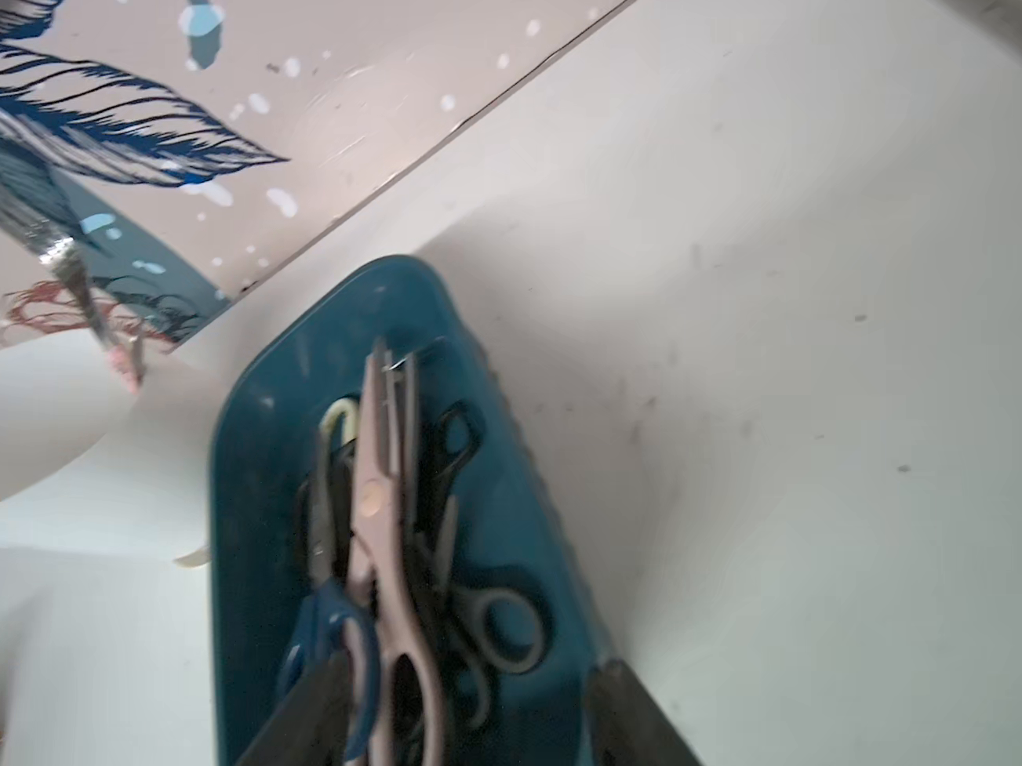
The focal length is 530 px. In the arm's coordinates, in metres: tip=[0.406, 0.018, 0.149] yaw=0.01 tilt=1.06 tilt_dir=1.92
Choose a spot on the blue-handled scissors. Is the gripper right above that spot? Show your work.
Blue-handled scissors: pixel (326, 609)
Where the gripper would land: (646, 691)
Offset right in the picture ≈ -0.123 m
Offset up in the picture ≈ 0.028 m
Picture right, in the arm's axes = (cos(yaw), sin(yaw)) = (cos(0.01), sin(0.01)) = (1.000, 0.010)
Picture up, in the arm's axes = (-sin(yaw), cos(yaw)) = (-0.010, 1.000)
Move = offset right * picture right + offset up * picture up = -0.123 * (1.000, 0.010) + 0.028 * (-0.010, 1.000) = (-0.123, 0.027) m
Goal = tip + move = (0.406, 0.018) + (-0.123, 0.027) = (0.283, 0.045) m
Length of the move = sqrt((-0.123)^2 + 0.027^2) = 0.126 m
Lined up (within 0.02 m)? 0.126 >= 0.02, so no
